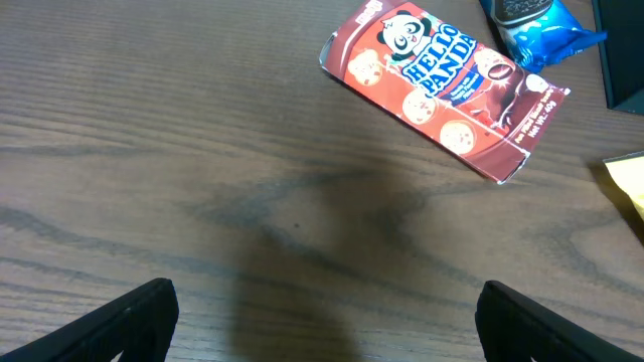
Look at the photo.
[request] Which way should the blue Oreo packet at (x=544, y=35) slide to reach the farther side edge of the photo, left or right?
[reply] left
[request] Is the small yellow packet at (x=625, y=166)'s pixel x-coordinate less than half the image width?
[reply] no
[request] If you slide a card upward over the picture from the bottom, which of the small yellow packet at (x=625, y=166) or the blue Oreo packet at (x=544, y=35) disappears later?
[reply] the blue Oreo packet
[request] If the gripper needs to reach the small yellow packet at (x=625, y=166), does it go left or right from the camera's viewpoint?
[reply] right
